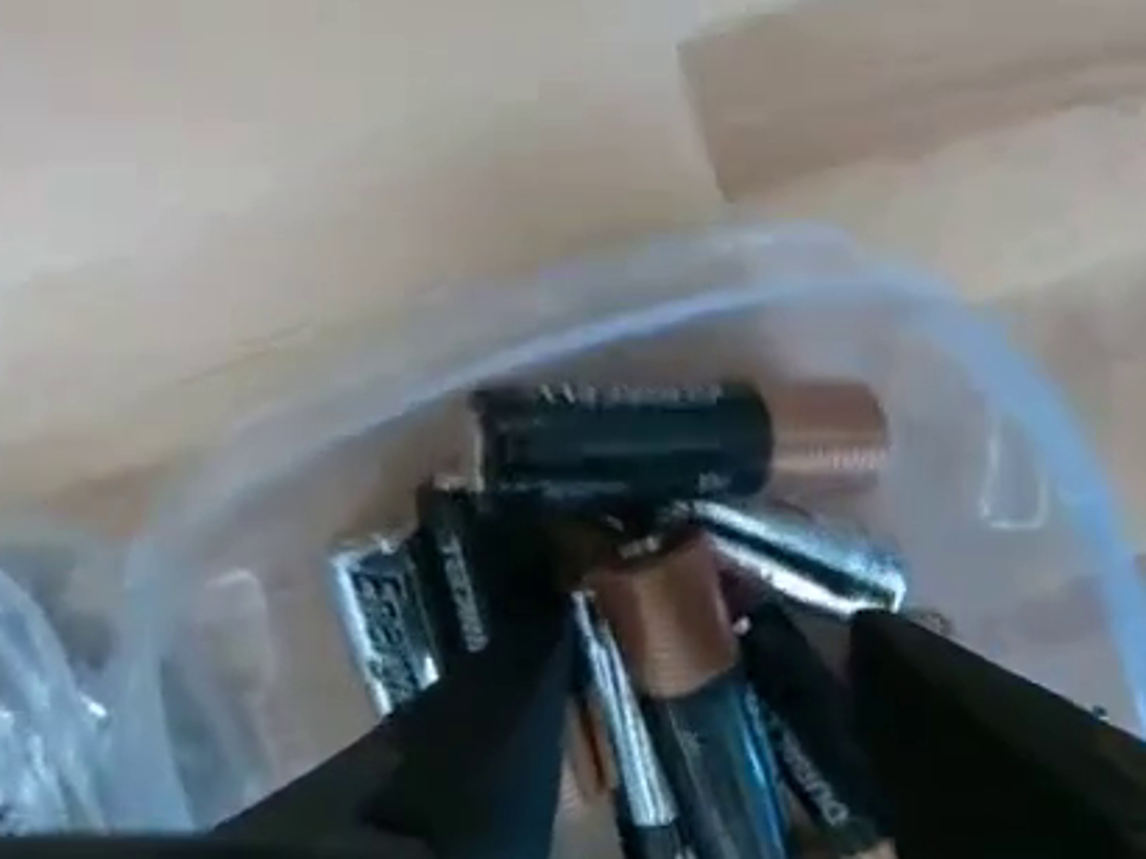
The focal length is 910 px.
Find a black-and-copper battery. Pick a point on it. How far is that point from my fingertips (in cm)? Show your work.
Where the fingertips would meet: pixel (717, 655), depth ≈ 11.0 cm
Black-and-copper battery: pixel (581, 444), depth ≈ 11.4 cm
Forward = object depth - fingertip depth = 11.4 - 11.0 = 0.4 cm
Right of the fingertips ≈ -1.7 cm
Down from the fingertips ≈ -2.6 cm
Straight-line distance = sqrt(forward^2 + right^2 + down^2) = sqrt(0.4^2 + (-1.7)^2 + (-2.6)^2) = 3.1 cm
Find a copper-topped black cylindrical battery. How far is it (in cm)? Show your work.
Location: (656, 589)
Edges: (654, 739), (747, 702)
Size in the image = sqrt((747 - 654)^2 + (739 - 702)^2) = 100 px
True size ≈ 1.3 cm
Distance from the camera = focal length * true size / size in the image = 910 * 1.3 / 100 = 11.8 cm
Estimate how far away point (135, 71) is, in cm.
12.3
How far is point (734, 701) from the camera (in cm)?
11.9
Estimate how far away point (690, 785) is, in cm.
11.9
